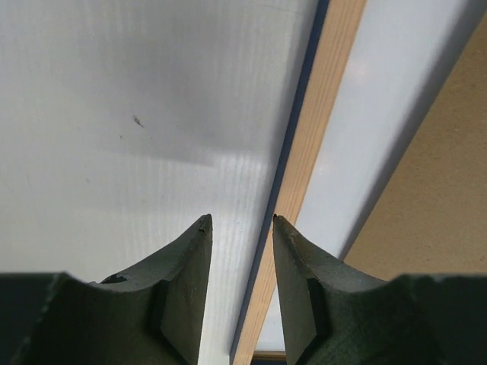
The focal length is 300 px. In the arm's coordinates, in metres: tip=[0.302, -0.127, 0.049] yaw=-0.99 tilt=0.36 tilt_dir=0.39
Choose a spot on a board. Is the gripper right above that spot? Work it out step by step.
Board: pixel (449, 190)
Spot straight below the gripper: (240, 181)
Gap right in the picture ≈ 0.125 m
Gap up in the picture ≈ -0.006 m
Picture right, in the arm's axes = (cos(yaw), sin(yaw)) = (cos(-0.99), sin(-0.99)) = (0.549, -0.836)
Picture up, in the arm's axes = (-sin(yaw), cos(yaw)) = (0.836, 0.549)
Move = gap right · picture right + gap up · picture up = 0.125 · (0.549, -0.836) + (-0.006) · (0.836, 0.549) = (0.064, -0.108) m
Goal = tip + move = (0.302, -0.127) + (0.064, -0.108) = (0.366, -0.235) m
Distance to move = √(0.064² + (-0.108)²) = 0.126 m
Lined up (within 0.02 m)? 0.126 ≥ 0.02, so no
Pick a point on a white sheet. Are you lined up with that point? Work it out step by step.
White sheet: pixel (380, 152)
Spot straight below the gripper: (240, 181)
Gap right in the picture ≈ 0.080 m
Gap up in the picture ≈ 0.018 m
Picture right, in the arm's axes = (cos(yaw), sin(yaw)) = (cos(-0.99), sin(-0.99)) = (0.549, -0.836)
Picture up, in the arm's axes = (-sin(yaw), cos(yaw)) = (0.836, 0.549)
Move = gap right · picture right + gap up · picture up = 0.080 · (0.549, -0.836) + 0.018 · (0.836, 0.549) = (0.059, -0.057) m
Goal = tip + move = (0.302, -0.127) + (0.059, -0.057) = (0.361, -0.184) m
Distance to move = √(0.059² + (-0.057)²) = 0.082 m
Lined up (within 0.02 m)? 0.082 ≥ 0.02, so no
